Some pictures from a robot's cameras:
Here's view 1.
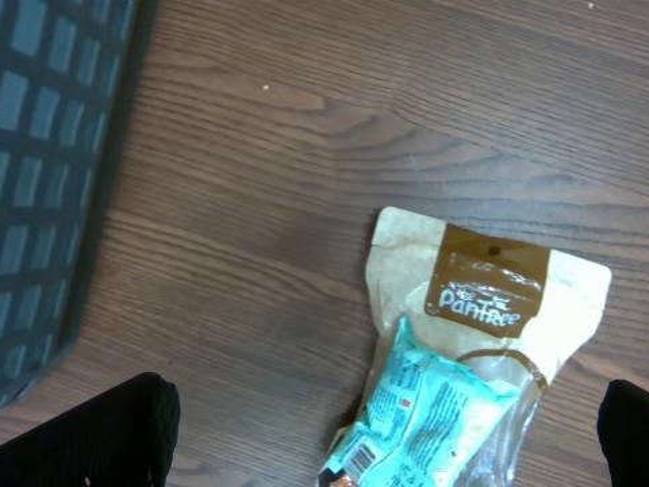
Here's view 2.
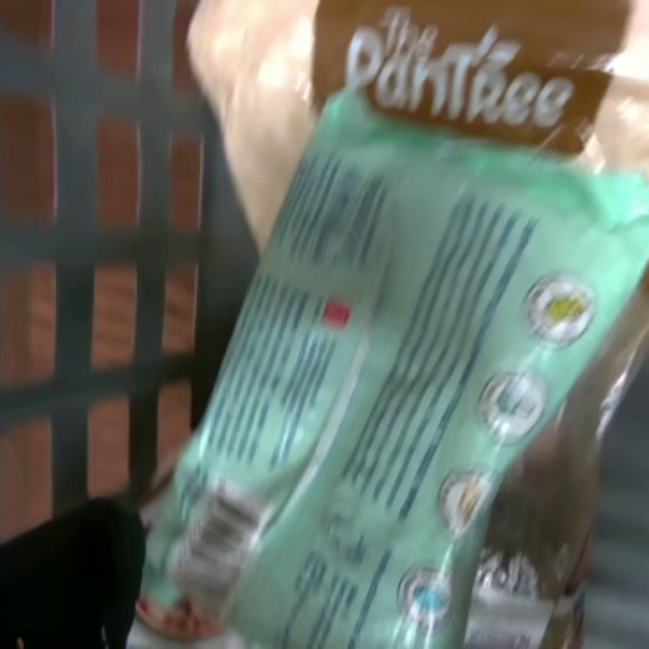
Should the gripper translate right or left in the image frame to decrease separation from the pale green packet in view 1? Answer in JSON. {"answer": "right"}
